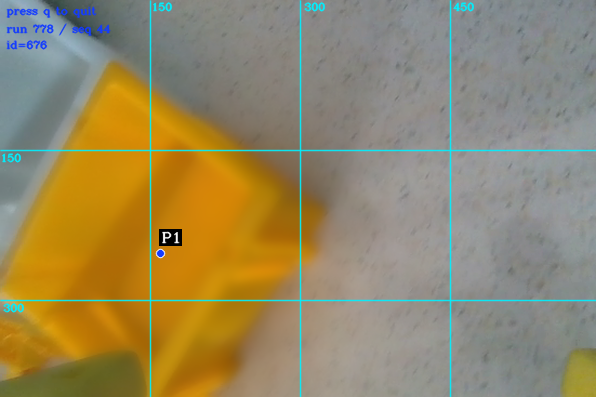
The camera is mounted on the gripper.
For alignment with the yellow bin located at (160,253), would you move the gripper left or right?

Left.

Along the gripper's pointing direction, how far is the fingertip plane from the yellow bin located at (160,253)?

17.4 cm.

